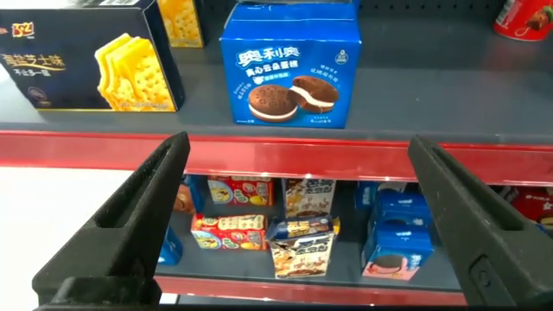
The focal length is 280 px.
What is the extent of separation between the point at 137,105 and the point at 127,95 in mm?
14

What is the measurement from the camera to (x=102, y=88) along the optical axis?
27.7cm

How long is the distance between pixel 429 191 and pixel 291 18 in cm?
18.8

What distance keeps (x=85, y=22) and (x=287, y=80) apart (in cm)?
17.6

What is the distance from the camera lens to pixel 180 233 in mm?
617

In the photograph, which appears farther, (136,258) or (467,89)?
(467,89)

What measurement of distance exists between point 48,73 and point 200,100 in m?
0.143

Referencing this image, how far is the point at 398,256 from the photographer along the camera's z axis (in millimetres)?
497

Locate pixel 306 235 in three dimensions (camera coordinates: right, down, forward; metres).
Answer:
(0.048, 0.128, 0.471)

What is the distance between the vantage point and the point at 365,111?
289mm

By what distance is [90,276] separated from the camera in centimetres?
6.4

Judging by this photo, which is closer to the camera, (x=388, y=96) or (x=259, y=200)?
(x=388, y=96)

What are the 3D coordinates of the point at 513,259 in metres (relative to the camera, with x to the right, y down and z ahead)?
(0.058, 0.025, 0.069)

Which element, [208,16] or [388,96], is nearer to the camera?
[388,96]

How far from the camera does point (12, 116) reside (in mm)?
289

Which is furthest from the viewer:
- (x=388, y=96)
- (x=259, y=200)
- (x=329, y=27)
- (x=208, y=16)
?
(x=259, y=200)

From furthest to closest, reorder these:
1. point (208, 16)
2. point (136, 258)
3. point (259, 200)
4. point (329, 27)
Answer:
point (259, 200) > point (208, 16) > point (329, 27) > point (136, 258)

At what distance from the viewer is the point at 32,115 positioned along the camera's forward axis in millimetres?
291

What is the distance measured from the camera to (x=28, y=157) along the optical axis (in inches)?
11.71

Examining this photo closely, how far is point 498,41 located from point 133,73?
45.0 cm

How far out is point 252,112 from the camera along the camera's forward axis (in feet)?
0.882

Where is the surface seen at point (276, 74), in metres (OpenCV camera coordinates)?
(-0.001, -0.071, 0.239)

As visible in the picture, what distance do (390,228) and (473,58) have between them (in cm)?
29.5
